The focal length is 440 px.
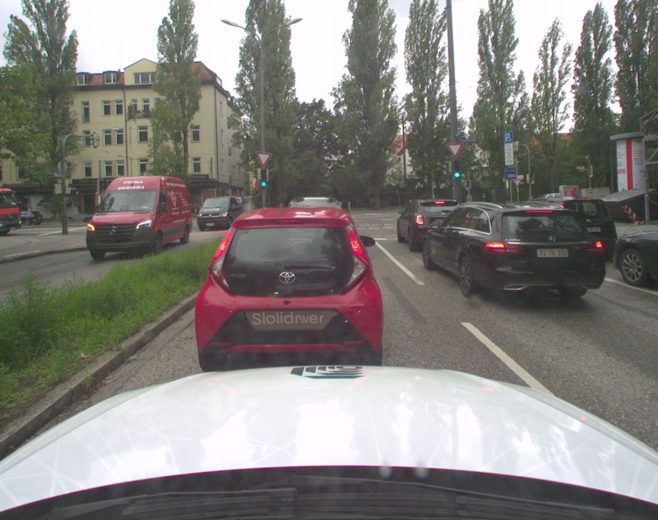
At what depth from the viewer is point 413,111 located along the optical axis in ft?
158

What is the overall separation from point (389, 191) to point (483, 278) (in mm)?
53564

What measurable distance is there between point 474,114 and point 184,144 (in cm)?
3790

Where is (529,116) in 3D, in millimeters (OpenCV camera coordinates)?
(24866, -17683, 52939)

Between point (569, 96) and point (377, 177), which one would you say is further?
point (569, 96)

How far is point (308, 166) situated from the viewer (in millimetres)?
58708

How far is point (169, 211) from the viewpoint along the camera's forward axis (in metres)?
14.4

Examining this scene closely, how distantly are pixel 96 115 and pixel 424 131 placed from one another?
44.9m

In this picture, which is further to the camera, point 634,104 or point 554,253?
point 634,104

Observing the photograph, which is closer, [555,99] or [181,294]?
[181,294]

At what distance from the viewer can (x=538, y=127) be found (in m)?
59.1

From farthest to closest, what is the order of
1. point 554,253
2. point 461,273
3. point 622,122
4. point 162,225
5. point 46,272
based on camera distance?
point 622,122, point 162,225, point 46,272, point 461,273, point 554,253

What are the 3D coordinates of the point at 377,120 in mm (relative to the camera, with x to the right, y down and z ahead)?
(5301, -15098, 46344)

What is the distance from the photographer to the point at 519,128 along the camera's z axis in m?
54.6

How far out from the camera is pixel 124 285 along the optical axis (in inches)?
227

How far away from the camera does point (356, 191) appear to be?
197ft

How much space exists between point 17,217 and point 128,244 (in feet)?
71.8

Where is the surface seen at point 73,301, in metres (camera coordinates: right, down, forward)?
(-2.92, 0.45, 5.05)

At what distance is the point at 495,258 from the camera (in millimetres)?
5980

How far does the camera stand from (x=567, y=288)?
626 cm

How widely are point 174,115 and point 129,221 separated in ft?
133

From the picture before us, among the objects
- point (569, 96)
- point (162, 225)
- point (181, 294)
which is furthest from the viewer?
point (569, 96)

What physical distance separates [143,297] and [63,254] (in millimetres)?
11325
